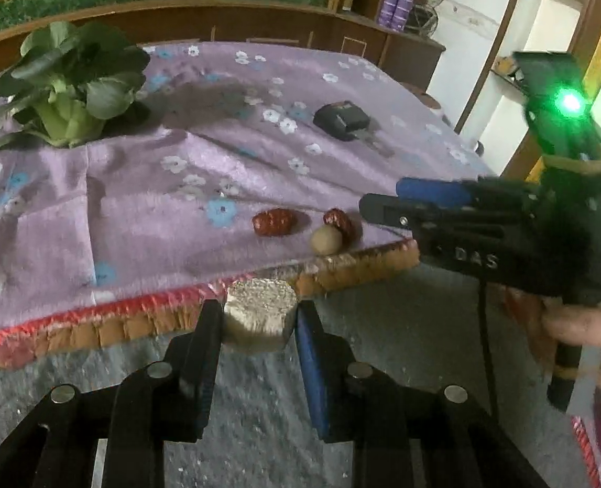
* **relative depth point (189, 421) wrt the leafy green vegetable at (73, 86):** -127 millimeters
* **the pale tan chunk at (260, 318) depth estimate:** 111 millimeters
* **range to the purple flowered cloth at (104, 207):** 202 millimeters
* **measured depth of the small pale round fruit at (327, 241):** 212 millimeters
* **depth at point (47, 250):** 168 millimeters
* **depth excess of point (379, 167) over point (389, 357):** 130 millimeters
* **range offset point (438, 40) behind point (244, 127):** 1010 millimeters
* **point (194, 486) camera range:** 112 millimeters
